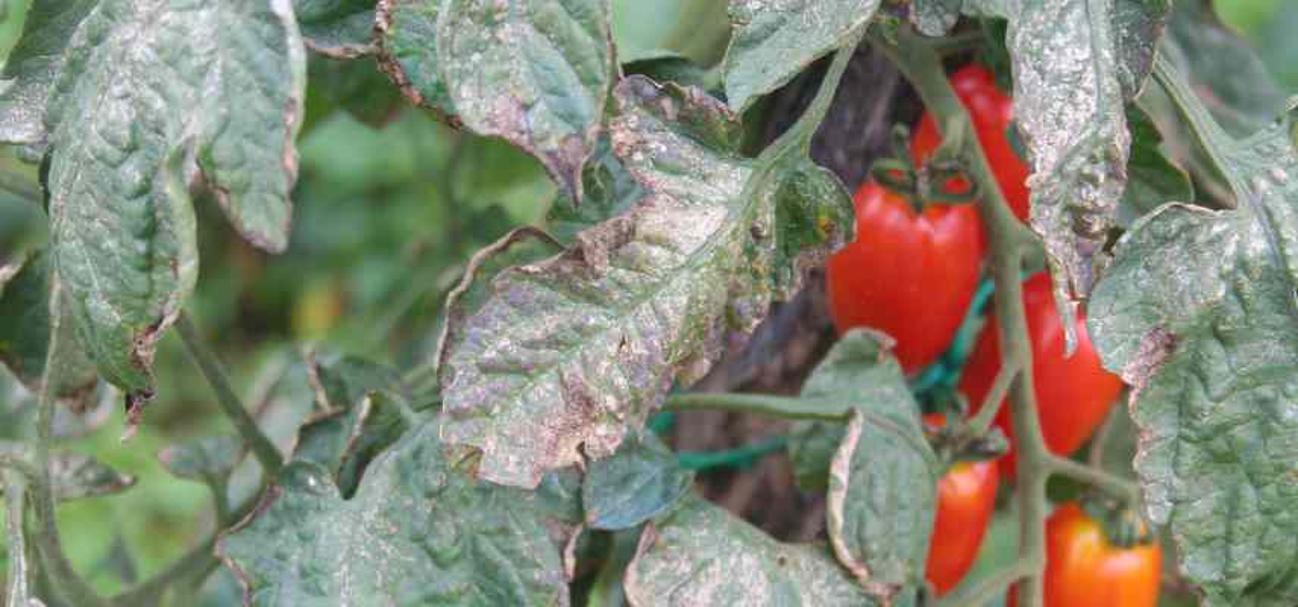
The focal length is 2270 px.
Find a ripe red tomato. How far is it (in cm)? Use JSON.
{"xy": [1051, 375], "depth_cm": 61.2}
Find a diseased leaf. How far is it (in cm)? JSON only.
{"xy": [637, 290], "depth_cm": 46.1}
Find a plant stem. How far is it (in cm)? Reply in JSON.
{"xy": [758, 405], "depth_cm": 53.8}
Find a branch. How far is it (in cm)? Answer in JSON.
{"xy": [229, 398], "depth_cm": 54.6}
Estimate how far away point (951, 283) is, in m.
0.588
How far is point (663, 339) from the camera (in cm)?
46.0
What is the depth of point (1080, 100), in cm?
45.5
